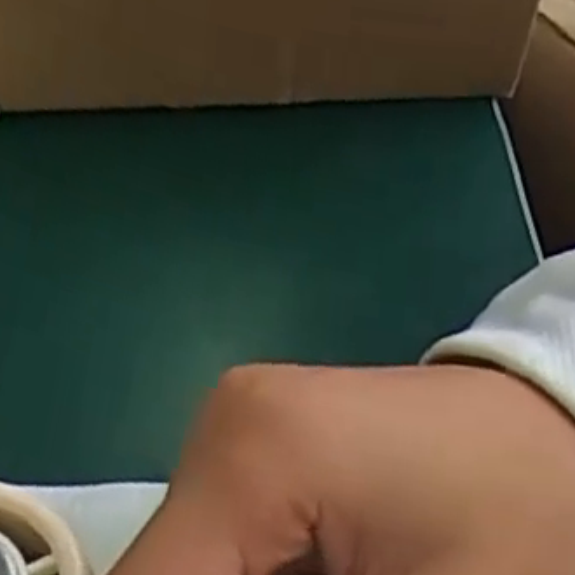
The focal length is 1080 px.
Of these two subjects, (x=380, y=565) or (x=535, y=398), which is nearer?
(x=380, y=565)

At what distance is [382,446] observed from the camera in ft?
0.644

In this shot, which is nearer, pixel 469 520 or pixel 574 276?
pixel 469 520

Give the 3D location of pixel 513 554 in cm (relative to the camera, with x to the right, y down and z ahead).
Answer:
(4.1, 4.9, 19.9)

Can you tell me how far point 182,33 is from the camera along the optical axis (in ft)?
1.128

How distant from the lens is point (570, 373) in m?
0.224

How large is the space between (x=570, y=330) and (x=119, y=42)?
18.5cm

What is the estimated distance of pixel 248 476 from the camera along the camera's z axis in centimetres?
18.8

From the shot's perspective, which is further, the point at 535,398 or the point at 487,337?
the point at 487,337

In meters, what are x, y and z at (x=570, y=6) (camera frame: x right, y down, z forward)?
(0.114, -0.113, 0.435)

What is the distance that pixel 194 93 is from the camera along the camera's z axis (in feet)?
1.204

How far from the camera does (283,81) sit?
0.369 m

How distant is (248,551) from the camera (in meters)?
0.188

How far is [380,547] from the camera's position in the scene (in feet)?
0.637

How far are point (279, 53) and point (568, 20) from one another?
0.136m

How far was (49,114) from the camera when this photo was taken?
1.216 ft

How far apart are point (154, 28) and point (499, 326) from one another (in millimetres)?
161

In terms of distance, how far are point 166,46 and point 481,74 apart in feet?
0.364

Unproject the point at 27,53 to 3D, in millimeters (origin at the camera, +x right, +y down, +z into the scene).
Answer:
(-85, -77, 349)

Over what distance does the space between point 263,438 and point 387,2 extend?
201mm

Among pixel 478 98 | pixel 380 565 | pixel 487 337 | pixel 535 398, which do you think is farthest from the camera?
pixel 478 98

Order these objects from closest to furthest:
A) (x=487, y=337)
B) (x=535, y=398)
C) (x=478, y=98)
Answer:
(x=535, y=398), (x=487, y=337), (x=478, y=98)

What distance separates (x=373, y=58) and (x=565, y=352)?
170 mm
